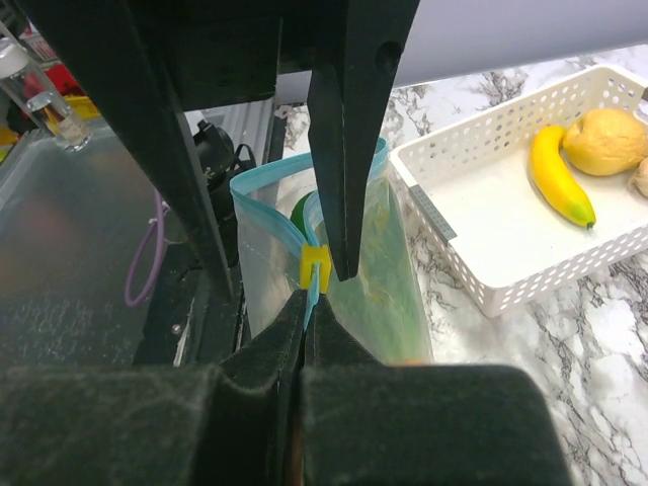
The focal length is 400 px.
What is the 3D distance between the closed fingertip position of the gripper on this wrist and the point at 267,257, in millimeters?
39

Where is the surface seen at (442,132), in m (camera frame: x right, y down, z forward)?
(0.135, -0.131, 0.460)

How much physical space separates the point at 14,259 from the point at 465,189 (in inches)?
27.21

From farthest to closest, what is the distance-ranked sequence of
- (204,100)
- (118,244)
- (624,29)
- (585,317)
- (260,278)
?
(624,29), (118,244), (585,317), (260,278), (204,100)

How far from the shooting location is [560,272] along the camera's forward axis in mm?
368

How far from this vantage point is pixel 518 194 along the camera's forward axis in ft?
1.585

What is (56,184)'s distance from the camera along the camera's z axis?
726 mm

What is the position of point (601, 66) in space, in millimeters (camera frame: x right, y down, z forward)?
(326, -212, 465)

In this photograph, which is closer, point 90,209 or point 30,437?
point 30,437

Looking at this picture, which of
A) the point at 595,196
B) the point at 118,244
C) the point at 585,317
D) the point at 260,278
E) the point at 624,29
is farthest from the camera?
the point at 624,29

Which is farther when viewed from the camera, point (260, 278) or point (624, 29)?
point (624, 29)

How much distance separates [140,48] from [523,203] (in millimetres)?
476

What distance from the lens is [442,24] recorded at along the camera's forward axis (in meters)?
0.636

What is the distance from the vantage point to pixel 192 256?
545 mm

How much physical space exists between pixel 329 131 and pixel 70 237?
0.648 m

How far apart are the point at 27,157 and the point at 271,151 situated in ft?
1.815

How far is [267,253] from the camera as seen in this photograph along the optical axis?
0.178m

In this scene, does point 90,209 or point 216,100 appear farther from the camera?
point 90,209

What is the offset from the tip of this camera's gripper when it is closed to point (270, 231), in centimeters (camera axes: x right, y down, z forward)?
(-1.8, -2.6, 2.2)

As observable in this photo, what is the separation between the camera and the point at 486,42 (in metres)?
0.657

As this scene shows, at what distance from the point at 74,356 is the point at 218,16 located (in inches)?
20.60

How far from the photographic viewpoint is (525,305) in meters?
0.405

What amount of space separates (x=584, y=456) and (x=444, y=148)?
1.107 feet

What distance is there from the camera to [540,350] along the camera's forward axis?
14.77 inches

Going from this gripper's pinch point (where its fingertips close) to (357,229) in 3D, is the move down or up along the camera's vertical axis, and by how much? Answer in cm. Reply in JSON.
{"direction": "up", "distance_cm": 2.5}

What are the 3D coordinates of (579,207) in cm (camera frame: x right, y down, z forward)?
(27.3, -4.1, 42.4)

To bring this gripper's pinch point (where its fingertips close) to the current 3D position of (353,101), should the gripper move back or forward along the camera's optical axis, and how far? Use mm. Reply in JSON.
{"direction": "back", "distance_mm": 37}
